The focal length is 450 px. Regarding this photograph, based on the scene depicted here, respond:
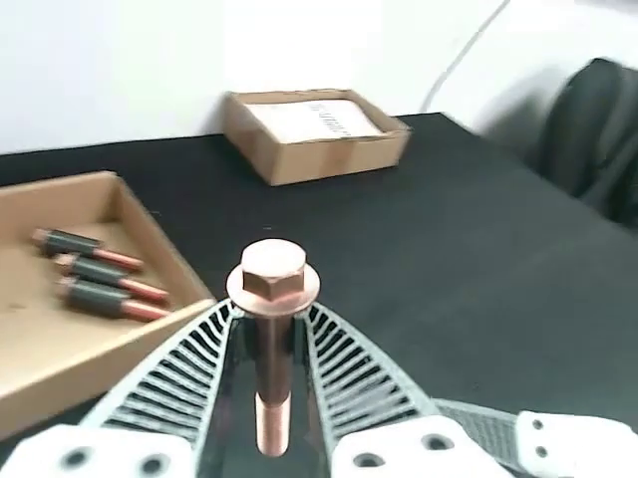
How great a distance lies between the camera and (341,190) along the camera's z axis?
58.7 cm

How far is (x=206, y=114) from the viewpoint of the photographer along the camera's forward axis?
557mm

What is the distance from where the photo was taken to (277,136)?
508 mm

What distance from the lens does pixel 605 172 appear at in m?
0.89

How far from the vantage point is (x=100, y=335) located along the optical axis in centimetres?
32.4

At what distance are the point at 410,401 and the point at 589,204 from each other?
98.1 cm

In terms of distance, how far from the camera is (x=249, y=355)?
4.86 inches

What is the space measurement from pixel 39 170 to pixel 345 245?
0.32 m

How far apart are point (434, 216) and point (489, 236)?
80mm

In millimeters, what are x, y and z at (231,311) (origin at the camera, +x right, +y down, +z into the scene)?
(-20, 21, 118)

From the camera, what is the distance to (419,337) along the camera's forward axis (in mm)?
420

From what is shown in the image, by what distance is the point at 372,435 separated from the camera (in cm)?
7.5

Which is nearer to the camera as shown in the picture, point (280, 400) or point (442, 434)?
point (442, 434)

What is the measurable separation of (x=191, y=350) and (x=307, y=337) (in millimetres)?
27

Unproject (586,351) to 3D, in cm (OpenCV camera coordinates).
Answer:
(29.1, 12.6, 47.8)

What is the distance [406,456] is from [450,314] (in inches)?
16.19

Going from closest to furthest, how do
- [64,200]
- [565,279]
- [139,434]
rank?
[139,434]
[64,200]
[565,279]

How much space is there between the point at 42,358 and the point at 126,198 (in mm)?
151

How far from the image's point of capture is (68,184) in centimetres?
37.5

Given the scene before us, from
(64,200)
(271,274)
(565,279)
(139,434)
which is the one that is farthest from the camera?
(565,279)

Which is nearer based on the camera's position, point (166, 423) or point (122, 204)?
point (166, 423)

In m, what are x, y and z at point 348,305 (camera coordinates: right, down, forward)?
(0.036, 0.070, 0.423)

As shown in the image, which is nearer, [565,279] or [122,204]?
[122,204]
